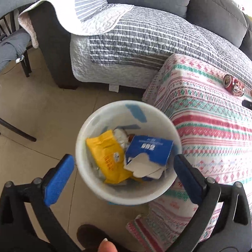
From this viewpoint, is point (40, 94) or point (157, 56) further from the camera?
point (40, 94)

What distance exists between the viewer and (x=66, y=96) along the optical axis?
59.2 cm

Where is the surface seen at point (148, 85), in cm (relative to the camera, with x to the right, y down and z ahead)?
(9.2, -16.3, 45.4)

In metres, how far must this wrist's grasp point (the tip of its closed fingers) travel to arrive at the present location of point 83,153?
0.089

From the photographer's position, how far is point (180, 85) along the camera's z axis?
25.2cm

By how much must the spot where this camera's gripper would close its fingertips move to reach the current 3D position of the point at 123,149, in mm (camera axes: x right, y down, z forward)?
(-1, 20, 114)

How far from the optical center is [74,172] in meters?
0.441

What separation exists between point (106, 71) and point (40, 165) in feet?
1.666

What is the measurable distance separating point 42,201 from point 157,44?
0.425m

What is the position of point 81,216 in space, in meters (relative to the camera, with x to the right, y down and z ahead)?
(-0.181, 0.378, 0.362)

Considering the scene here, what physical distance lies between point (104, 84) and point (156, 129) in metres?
0.367

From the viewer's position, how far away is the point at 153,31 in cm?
28.3

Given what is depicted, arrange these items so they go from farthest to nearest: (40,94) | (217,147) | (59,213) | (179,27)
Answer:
(40,94) > (59,213) > (179,27) > (217,147)

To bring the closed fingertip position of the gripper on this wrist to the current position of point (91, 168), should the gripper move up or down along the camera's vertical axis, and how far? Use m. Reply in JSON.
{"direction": "down", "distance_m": 0.046}

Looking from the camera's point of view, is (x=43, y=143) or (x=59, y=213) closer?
(x=59, y=213)

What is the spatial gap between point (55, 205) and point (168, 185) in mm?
490

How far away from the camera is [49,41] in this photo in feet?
1.020

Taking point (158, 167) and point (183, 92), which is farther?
point (183, 92)

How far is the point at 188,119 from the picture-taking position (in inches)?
8.36

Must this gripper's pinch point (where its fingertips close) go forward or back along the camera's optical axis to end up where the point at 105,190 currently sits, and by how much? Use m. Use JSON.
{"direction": "forward", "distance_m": 0.039}

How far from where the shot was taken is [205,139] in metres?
0.193

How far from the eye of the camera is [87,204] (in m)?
0.390

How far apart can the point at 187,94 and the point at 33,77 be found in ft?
3.228

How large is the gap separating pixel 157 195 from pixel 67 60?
55.3 cm

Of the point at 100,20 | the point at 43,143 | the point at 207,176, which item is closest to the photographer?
the point at 207,176

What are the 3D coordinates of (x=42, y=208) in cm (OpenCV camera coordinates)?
(-4.6, 4.6, 4.1)

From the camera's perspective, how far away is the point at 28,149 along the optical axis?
44.8cm
